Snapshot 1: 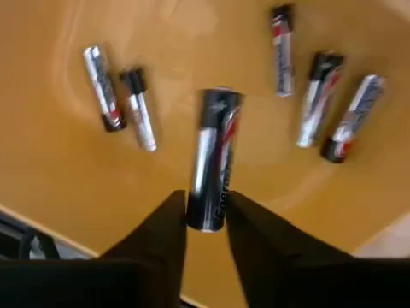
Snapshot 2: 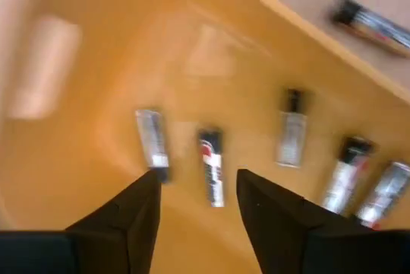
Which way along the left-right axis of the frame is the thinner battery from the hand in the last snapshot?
right
